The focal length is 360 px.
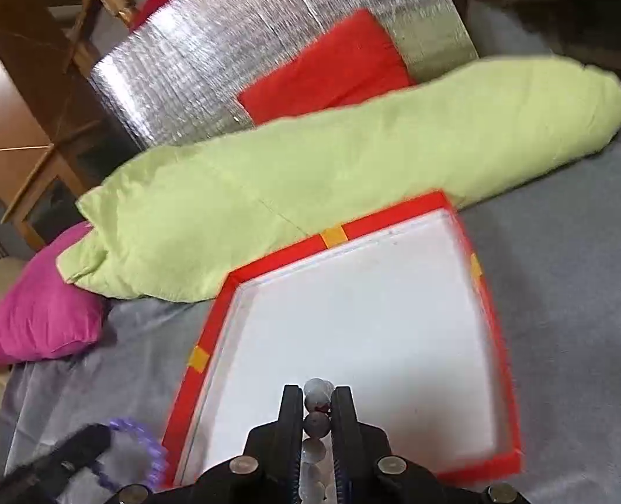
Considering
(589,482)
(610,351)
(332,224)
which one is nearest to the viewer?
(589,482)

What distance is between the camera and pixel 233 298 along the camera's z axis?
417 millimetres

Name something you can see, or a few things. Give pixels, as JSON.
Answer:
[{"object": "white bead bracelet", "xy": [315, 474]}]

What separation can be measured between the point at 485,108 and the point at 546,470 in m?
0.321

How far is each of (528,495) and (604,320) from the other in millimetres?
124

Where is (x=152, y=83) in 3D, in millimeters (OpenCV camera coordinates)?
(-454, -507, 898)

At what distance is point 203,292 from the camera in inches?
18.70

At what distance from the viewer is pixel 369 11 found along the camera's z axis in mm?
746

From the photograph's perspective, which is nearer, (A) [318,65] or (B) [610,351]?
(B) [610,351]

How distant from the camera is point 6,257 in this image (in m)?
0.949

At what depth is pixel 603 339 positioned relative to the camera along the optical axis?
0.531 feet

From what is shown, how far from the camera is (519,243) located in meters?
0.267

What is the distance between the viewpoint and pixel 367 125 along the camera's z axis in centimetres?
38.0

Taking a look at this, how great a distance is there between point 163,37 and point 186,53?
0.090 m

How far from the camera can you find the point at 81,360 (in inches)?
24.06

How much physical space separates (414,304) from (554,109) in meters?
0.248

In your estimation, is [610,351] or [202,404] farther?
[202,404]

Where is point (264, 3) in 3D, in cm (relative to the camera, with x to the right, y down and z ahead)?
(-11.5, -64.9, 76.2)
